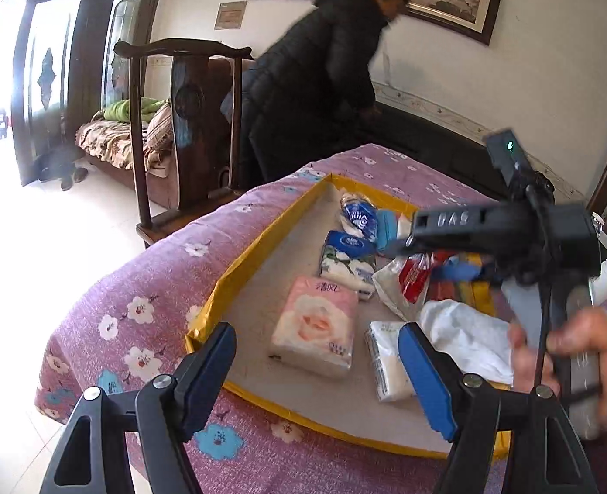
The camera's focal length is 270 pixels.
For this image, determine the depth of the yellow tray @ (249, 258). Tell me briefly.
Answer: In camera coordinates, the yellow tray @ (249, 258) has a depth of 21 centimetres.
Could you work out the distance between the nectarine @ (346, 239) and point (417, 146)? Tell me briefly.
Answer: I can't spot any nectarine.
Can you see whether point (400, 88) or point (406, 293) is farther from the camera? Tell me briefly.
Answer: From the camera's viewpoint, the farther of point (400, 88) and point (406, 293) is point (400, 88).
